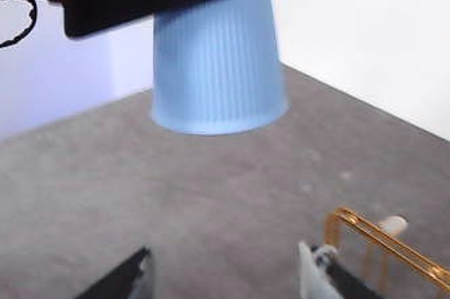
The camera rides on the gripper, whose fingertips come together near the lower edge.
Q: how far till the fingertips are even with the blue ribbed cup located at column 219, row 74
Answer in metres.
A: 0.202 metres or so.
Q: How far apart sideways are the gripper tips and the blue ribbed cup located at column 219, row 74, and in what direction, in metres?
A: For the blue ribbed cup located at column 219, row 74: 0.010 metres to the left.
